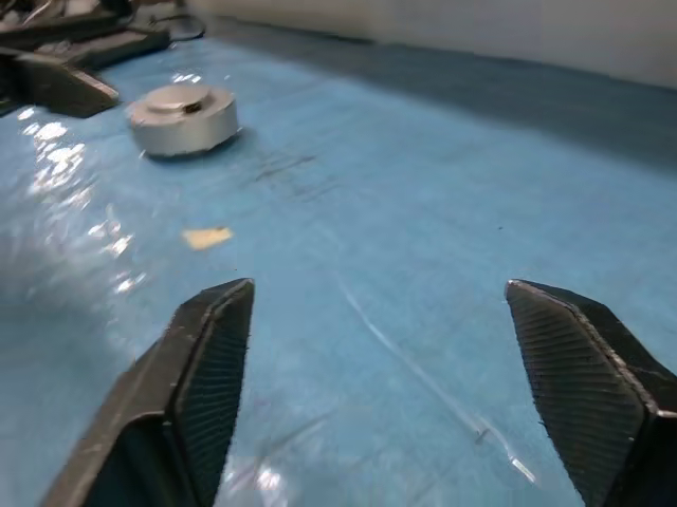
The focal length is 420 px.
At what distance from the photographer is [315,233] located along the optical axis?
0.26 m

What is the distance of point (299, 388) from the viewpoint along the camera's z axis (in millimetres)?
172

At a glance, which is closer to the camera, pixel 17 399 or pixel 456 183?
pixel 17 399

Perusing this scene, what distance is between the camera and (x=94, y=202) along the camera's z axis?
12.48 inches

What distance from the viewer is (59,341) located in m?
0.20

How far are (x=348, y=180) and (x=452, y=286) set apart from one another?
0.436 feet

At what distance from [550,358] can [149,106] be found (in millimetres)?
366

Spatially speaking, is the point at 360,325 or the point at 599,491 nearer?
the point at 599,491

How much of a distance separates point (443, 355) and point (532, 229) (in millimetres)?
113

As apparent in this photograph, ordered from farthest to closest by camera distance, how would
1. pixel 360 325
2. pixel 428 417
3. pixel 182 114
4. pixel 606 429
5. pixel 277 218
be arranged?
pixel 182 114
pixel 277 218
pixel 360 325
pixel 428 417
pixel 606 429

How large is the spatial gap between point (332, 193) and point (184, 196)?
0.11 metres

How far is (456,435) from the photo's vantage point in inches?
5.97

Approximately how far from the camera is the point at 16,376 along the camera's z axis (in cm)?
18.7

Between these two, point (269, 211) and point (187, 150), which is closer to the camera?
point (269, 211)

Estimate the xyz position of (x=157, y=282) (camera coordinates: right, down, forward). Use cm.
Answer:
(-9.9, 1.5, 23.3)

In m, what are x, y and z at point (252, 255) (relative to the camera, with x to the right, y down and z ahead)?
(-0.048, 0.000, 0.249)

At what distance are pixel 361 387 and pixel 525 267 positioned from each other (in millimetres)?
113

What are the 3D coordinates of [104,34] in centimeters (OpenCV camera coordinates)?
(-43.9, -42.5, 78.8)

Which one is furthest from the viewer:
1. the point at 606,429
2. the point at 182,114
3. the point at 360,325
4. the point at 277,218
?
the point at 182,114

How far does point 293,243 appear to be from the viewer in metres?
0.25

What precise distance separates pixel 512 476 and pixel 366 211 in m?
0.17

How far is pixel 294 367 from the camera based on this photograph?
0.18 m

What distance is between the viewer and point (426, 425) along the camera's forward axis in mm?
156
